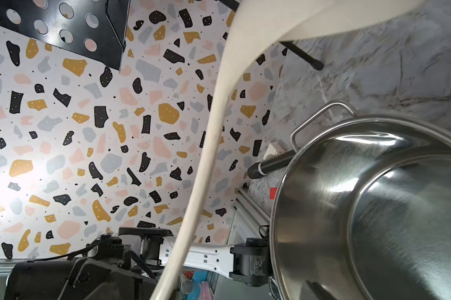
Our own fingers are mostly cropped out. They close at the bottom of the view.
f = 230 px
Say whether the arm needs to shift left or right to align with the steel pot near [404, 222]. Right
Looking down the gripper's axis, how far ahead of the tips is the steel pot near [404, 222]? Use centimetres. Roughly 20.8 cm
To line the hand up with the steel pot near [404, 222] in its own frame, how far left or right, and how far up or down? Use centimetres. Right: 28.7 cm; down: 13.7 cm
